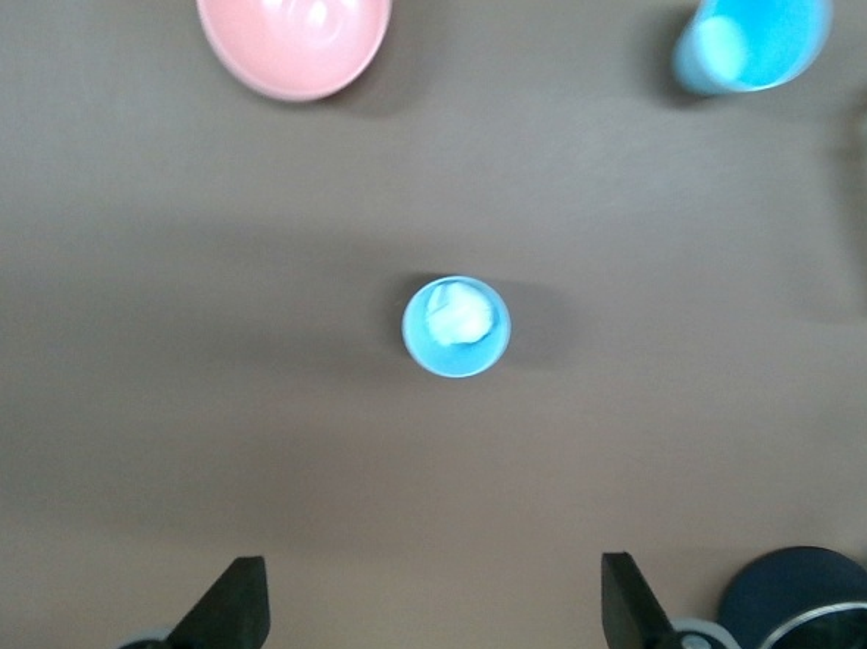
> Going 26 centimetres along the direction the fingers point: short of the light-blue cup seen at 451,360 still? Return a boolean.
true
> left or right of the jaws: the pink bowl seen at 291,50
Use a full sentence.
Aligning the TCP with the pink bowl seen at 291,50 requires a shift to the left.
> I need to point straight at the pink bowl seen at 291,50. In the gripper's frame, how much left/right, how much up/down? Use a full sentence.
The in-plane displacement from the gripper axis to the pink bowl seen at 291,50 amounts to 0.128 metres left and 0.263 metres up.
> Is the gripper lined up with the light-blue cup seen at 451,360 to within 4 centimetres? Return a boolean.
true
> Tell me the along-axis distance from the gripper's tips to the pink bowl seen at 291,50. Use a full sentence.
The axial distance from the jaws to the pink bowl seen at 291,50 is 0.309 metres.
